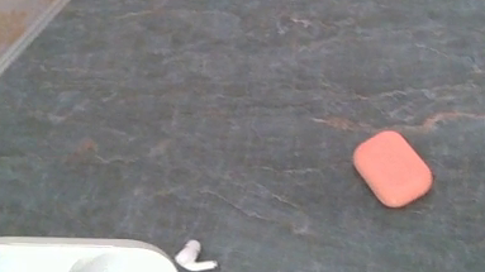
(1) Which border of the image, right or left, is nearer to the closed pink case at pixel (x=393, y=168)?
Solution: right
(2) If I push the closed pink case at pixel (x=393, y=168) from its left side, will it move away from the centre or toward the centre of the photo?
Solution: away from the centre
